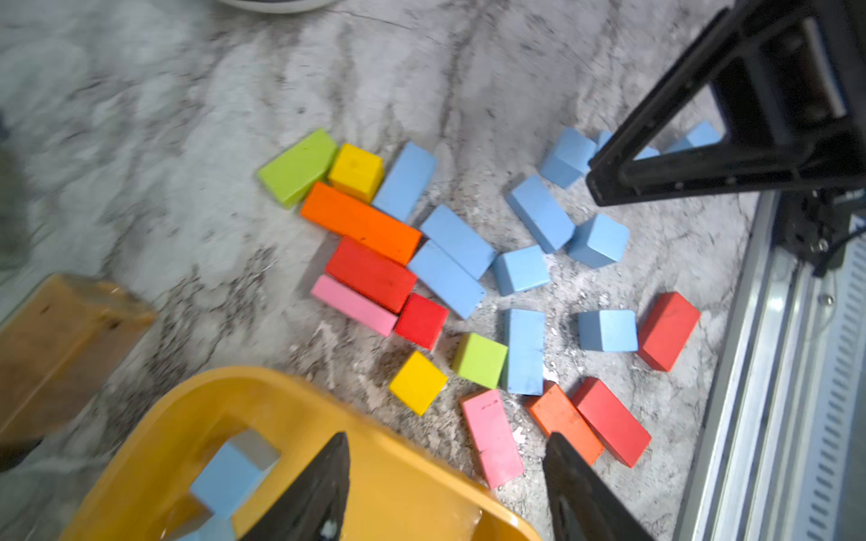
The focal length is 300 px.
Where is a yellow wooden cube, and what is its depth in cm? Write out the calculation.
Location: (419, 380)
Endpoints: (400, 370), (436, 396)
Apparent size = sqrt((436 - 400)^2 + (396 - 370)^2) = 44 px
Physical size ≈ 2.9 cm
Depth = focal length * physical size / apparent size = 300 * 2.9 / 44 = 19.8 cm
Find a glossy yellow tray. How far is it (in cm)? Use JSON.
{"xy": [413, 498], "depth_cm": 21.3}
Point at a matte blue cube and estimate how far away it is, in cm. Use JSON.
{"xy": [600, 241], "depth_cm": 23.9}
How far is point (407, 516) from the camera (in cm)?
21.1
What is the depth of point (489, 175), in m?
0.27
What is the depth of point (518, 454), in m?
0.22
